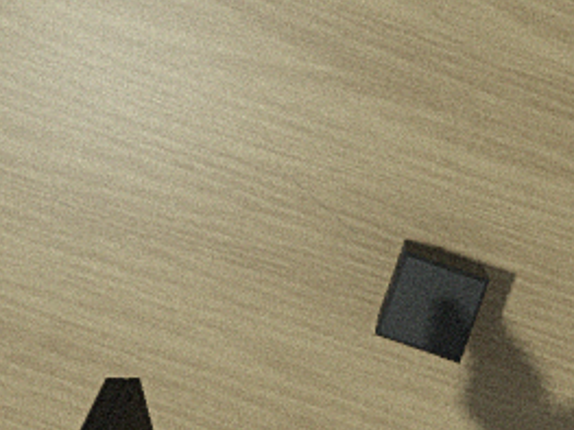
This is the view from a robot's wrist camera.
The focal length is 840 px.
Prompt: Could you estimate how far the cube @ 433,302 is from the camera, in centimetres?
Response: ~26.3cm

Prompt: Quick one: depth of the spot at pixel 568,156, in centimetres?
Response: ~28.0cm

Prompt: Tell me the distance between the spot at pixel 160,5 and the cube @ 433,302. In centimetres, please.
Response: ~13.7cm

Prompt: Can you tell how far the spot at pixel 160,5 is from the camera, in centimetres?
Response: ~29.4cm

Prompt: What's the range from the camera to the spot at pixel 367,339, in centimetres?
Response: ~29.7cm

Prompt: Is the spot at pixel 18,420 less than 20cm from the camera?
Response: No

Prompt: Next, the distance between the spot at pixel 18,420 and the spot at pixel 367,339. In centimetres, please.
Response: ~12.7cm

